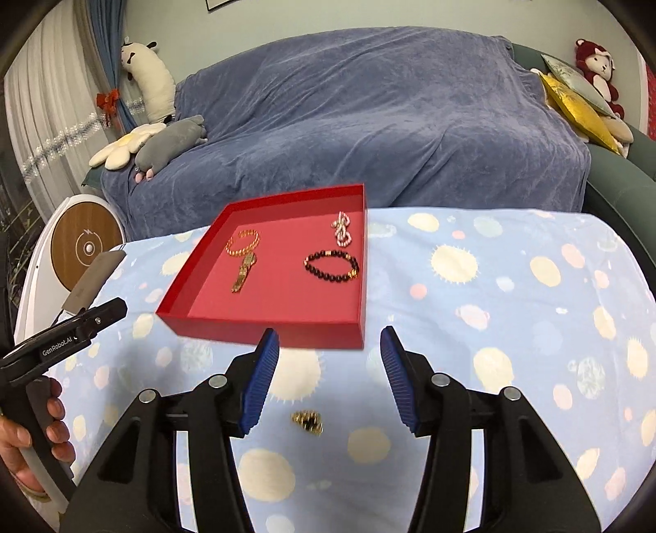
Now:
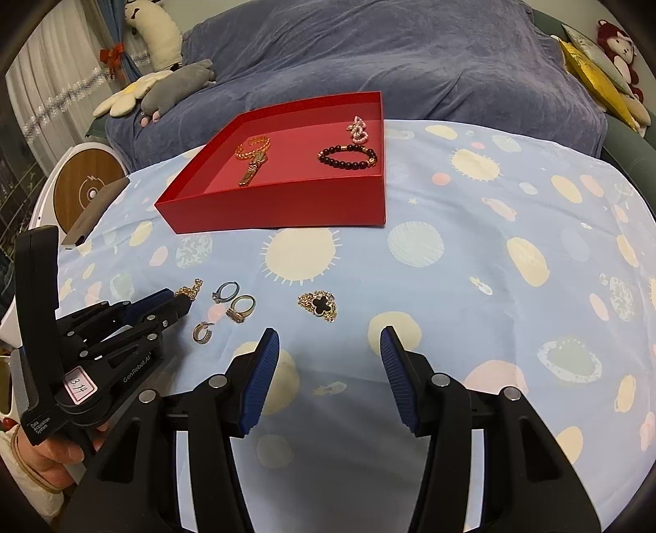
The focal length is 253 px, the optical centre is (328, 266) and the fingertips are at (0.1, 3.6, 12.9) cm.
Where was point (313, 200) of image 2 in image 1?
[299, 334]
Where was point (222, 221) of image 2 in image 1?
[219, 337]
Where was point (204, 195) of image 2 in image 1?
[201, 320]
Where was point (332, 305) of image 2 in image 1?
[318, 423]
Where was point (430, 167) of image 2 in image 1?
[410, 275]
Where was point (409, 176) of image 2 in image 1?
[389, 288]
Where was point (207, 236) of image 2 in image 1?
[208, 346]
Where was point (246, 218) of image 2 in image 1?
[241, 339]
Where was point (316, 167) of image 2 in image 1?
[302, 276]
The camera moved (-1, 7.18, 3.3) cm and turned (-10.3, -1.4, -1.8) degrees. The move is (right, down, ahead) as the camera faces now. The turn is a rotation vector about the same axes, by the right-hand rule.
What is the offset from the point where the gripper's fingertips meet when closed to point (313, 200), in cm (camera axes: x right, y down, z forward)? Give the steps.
Match in image 1: (299, 334)
Lens distortion: small
Corrected for the turn = (299, 334) rotated by (10.3, 1.4, 1.8) degrees = (305, 286)
Disparity in y = 286 - 200 = 86 px
Pixels from centre = 286 - 266 = 20 px
Depth = (focal length * move down - pixels from centre * move ahead) / disparity = (253 * 7.18 - 20 * 3.3) / 86 = (1816.54 - 66) / 86 = 1750.54 / 86 = 20.4 cm
Right of the camera = (x - centre x) * depth / focal length = (313 - 328) * 20.4 / 253 = -1.2 cm
Down from the camera = (y - centre y) * depth / focal length = (200 - 266) * 20.4 / 253 = -5.3 cm
Offset = (right, down, depth) - fingertips = (-1.2, -5.3, 20.4) - (0.1, 3.6, 12.9) = (-1.3, -8.9, 7.5) cm
Would the fingertips close on that exact spot? no
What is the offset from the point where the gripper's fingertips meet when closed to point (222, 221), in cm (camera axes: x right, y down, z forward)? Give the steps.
Match in image 1: (219, 337)
Lens distortion: too large to triangulate
Estimated depth ≈ 23.3 cm
Right of the camera ≈ -10.5 cm
Down from the camera ≈ -4.4 cm
Offset = (right, down, depth) - fingertips = (-10.5, -4.4, 23.3) - (0.1, 3.6, 12.9) = (-10.6, -8.0, 10.4) cm
Would the fingertips close on that exact spot? no
